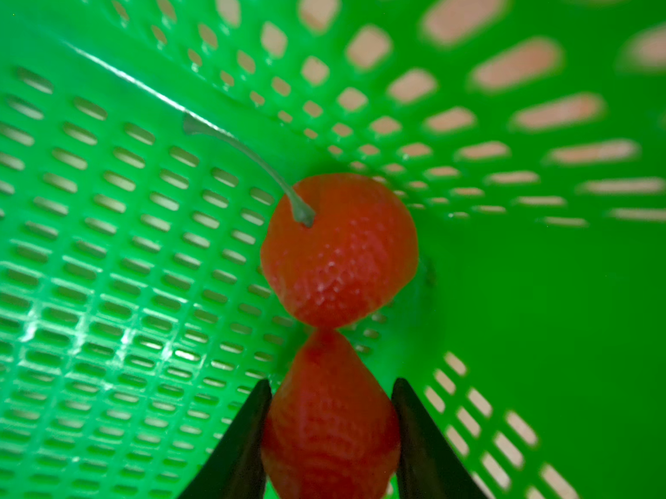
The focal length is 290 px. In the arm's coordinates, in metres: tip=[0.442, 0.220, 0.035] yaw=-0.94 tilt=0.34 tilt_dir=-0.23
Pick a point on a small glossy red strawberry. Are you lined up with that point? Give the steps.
Small glossy red strawberry: pixel (329, 433)
Where the gripper would land: (327, 401)
Error right in the image ≈ -0.004 m
Error up in the image ≈ 0.009 m (measured in the arm's xy plane; from this camera angle, the point appears below the landing spot)
Image right, in the arm's axes = (cos(yaw), sin(yaw)) = (cos(-0.94), sin(-0.94)) = (0.590, -0.808)
Image up, in the arm's axes = (-sin(yaw), cos(yaw)) = (0.808, 0.590)
Move = error right × image right + error up × image up = -0.004 × (0.590, -0.808) + 0.009 × (0.808, 0.590) = (0.005, 0.009) m
New position = tip + move = (0.442, 0.220) + (0.005, 0.009) = (0.447, 0.229) m
Distance to move = √(0.005² + 0.009²) = 0.010 m
Lined up (within 0.02 m)? 0.010 < 0.02, so yes
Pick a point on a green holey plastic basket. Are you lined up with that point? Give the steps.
Green holey plastic basket: pixel (47, 250)
Where the gripper would land: (327, 401)
Error right in the image ≈ -0.088 m
Error up in the image ≈ 0.044 m
Image right, in the arm's axes = (cos(yaw), sin(yaw)) = (cos(-0.94), sin(-0.94)) = (0.590, -0.808)
Image up, in the arm's axes = (-sin(yaw), cos(yaw)) = (0.808, 0.590)
Move = error right × image right + error up × image up = -0.088 × (0.590, -0.808) + 0.044 × (0.808, 0.590) = (-0.016, 0.097) m
New position = tip + move = (0.442, 0.220) + (-0.016, 0.097) = (0.426, 0.317) m
Distance to move = √((-0.016)² + 0.097²) = 0.098 m
Lined up (within 0.02 m)? 0.098 ≥ 0.02, so no
